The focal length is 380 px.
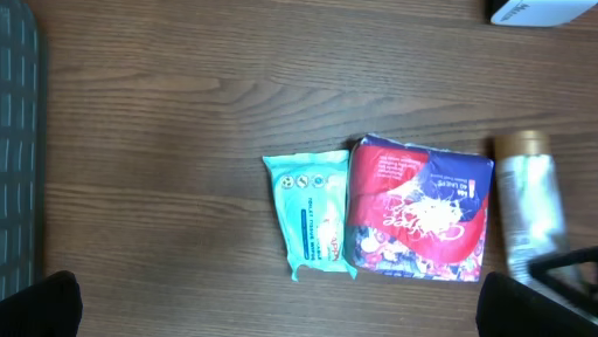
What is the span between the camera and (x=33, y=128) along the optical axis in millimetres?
339

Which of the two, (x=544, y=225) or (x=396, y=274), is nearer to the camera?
(x=396, y=274)

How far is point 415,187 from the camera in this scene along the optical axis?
355 mm

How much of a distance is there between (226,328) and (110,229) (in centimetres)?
15.9

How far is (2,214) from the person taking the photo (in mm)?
285

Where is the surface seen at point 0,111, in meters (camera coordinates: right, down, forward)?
(-0.233, -0.044, 0.278)

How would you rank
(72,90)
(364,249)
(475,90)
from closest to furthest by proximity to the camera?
1. (364,249)
2. (72,90)
3. (475,90)

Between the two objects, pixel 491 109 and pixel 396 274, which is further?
pixel 491 109

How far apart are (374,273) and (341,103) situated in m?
0.18

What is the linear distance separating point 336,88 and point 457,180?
151mm

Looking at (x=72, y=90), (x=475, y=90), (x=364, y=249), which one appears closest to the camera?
(x=364, y=249)

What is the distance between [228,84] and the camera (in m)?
0.40

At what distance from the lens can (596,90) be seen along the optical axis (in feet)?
1.44

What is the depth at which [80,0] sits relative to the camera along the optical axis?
1.248 ft

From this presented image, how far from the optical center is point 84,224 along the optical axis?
383 mm

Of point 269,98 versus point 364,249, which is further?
point 269,98

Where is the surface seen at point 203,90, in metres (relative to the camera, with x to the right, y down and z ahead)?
(-0.101, -0.082, 0.394)

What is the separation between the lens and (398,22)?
416mm

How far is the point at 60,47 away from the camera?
379 mm

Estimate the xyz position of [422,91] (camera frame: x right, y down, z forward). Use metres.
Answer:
(0.133, -0.083, 0.419)

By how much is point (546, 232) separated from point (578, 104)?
0.16 meters

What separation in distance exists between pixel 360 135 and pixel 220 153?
0.15 meters

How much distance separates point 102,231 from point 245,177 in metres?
0.16
